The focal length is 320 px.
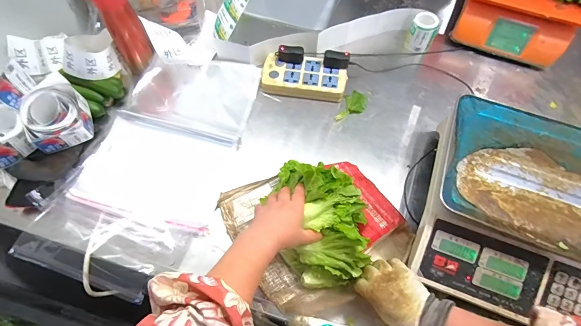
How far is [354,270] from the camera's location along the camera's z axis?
0.460m

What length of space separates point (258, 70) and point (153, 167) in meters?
0.303

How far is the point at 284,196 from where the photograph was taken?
0.495m

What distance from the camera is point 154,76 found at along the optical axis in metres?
0.754

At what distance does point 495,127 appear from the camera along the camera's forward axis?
0.545 meters

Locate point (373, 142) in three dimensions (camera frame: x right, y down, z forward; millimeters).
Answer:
(167, -42, 642)

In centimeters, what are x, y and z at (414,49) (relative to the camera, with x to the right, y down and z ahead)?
(29.7, -27.3, 76.1)

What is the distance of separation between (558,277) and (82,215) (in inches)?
29.41

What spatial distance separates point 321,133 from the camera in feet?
2.167

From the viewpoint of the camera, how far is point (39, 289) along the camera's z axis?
2.277ft

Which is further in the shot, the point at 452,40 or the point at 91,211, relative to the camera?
the point at 452,40

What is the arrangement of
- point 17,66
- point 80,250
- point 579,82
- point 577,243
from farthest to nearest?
point 579,82 > point 17,66 > point 80,250 > point 577,243

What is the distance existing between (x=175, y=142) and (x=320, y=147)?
0.951 feet

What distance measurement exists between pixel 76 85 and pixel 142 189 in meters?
0.259

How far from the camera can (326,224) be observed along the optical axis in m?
0.474

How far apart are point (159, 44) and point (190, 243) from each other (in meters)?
0.400

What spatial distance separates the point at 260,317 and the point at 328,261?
0.130 m

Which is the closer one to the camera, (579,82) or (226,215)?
(226,215)

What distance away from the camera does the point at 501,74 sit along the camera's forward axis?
736 mm

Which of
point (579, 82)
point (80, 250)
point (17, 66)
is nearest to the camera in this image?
point (80, 250)

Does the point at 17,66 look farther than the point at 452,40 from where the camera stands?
No

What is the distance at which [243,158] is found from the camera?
2.021 ft

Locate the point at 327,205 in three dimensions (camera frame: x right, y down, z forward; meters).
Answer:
(0.057, 0.064, 0.484)
